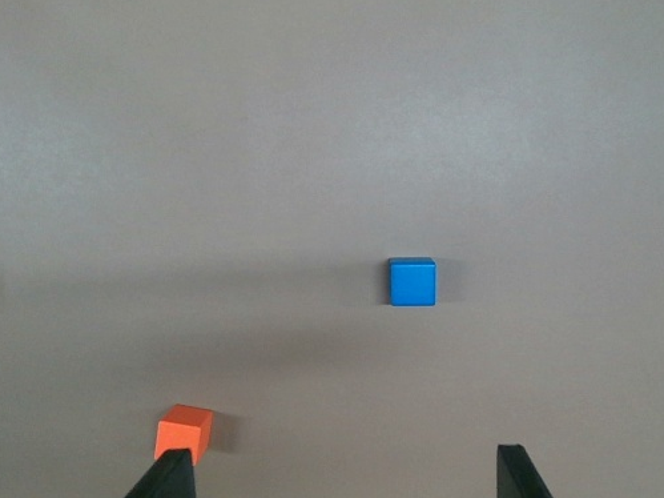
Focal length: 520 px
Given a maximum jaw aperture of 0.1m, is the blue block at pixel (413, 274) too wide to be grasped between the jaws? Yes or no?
No

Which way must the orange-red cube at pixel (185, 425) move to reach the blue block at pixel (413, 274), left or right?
Right

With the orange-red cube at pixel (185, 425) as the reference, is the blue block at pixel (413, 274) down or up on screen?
Up

